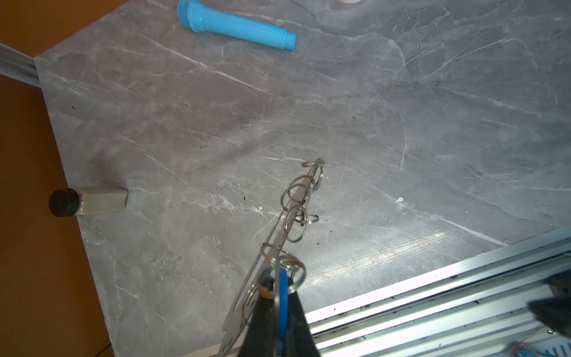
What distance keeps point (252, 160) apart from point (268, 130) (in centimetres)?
6.2

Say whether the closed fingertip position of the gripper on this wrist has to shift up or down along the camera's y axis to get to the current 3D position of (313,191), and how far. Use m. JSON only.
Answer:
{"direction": "up", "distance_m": 0.023}

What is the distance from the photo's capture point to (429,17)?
1.156 ft

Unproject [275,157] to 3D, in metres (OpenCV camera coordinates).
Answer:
(-0.006, -0.032, 0.382)

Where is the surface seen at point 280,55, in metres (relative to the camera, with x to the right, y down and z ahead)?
(0.004, -0.217, 0.389)

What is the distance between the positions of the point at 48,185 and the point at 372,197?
2.226 ft

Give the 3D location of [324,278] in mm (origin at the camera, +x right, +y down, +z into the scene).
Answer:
(84, 173, 361)

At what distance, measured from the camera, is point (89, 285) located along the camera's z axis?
1.449ft

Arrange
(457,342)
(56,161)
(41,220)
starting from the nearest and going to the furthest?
(457,342) → (41,220) → (56,161)

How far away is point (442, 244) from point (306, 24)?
44.3cm

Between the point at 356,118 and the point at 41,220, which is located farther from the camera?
the point at 41,220

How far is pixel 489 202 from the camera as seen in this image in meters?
0.328

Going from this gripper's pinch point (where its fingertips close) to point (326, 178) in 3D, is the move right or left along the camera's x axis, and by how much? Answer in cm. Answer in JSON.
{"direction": "right", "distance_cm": 8.9}

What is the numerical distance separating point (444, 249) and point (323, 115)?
0.973 feet

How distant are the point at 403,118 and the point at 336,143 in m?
0.122

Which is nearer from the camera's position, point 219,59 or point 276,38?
point 276,38

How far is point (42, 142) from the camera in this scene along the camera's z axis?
45.9cm

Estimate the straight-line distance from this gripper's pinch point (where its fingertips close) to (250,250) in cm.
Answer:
30.5

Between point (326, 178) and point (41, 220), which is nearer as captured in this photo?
point (326, 178)

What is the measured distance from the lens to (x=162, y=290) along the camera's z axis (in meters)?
0.406

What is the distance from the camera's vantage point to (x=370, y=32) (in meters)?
0.366

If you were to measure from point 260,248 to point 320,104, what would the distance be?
0.276 metres

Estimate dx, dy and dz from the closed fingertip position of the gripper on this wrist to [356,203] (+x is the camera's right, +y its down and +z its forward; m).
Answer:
(0.140, -0.003, 0.264)

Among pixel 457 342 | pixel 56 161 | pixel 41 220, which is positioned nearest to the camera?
pixel 457 342

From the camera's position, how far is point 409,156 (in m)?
0.348

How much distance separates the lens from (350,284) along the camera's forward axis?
1.161ft

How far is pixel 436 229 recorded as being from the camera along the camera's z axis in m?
0.338
